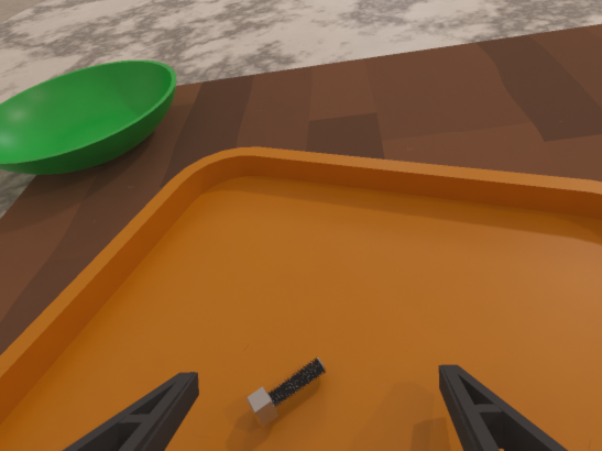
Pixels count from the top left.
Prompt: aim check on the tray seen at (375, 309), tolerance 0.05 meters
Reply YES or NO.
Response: YES.

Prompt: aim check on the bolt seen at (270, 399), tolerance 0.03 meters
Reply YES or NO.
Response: YES.

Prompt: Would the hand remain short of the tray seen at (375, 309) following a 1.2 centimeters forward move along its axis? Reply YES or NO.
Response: YES.

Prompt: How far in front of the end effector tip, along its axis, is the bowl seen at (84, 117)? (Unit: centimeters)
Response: 18.3 centimeters more.

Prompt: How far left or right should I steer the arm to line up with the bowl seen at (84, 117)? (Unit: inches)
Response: Approximately 6.8 inches to the left.

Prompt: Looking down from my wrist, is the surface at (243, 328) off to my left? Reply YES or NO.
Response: YES.

